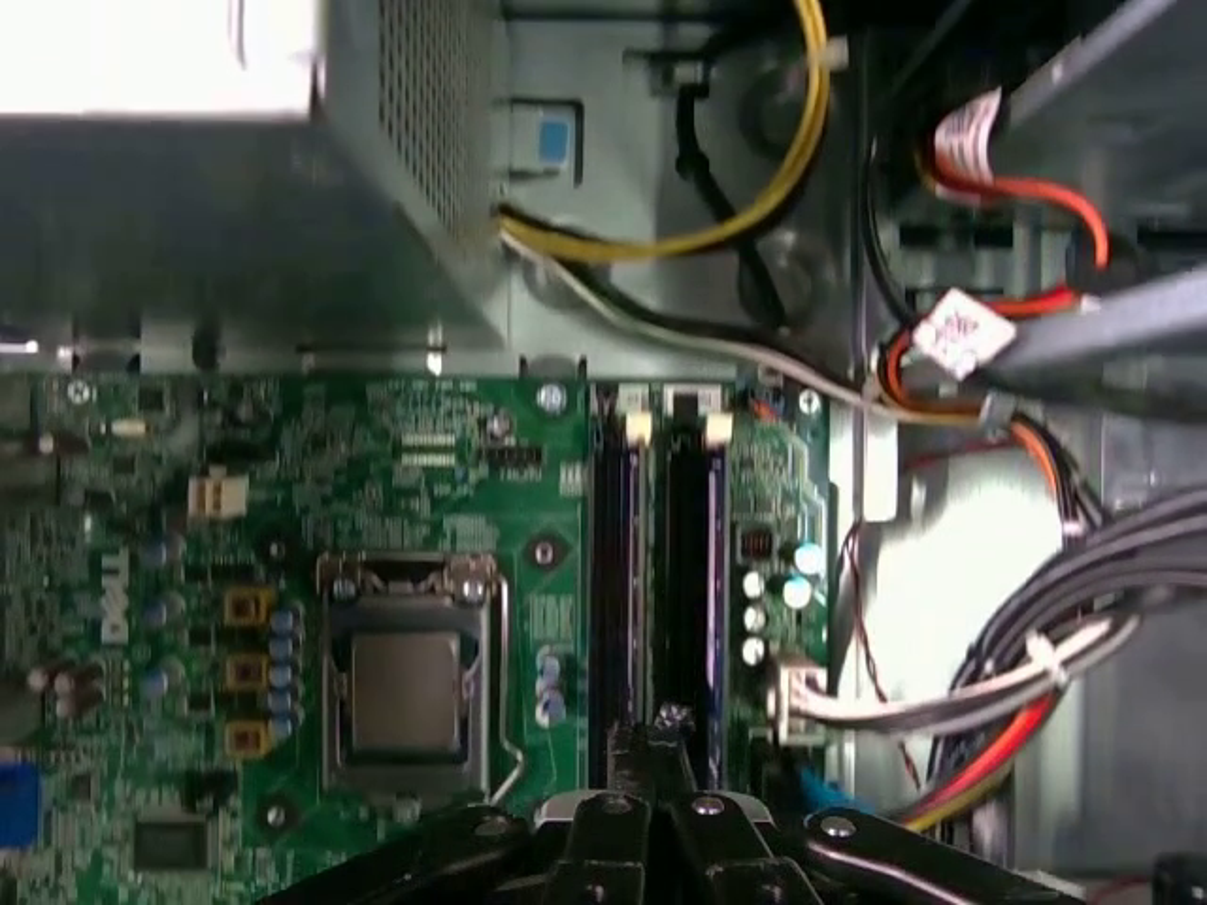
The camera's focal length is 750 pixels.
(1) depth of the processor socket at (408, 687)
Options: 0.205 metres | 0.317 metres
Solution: 0.205 metres
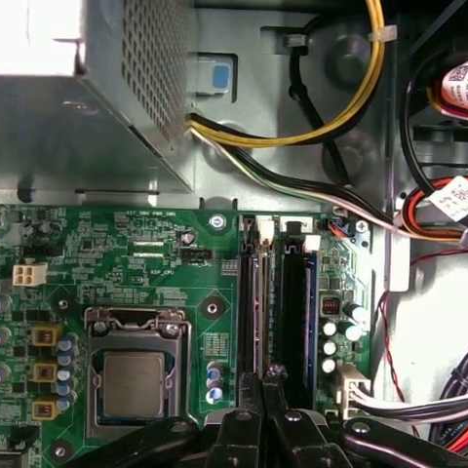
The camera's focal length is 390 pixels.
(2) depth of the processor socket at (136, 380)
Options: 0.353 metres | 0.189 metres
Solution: 0.189 metres
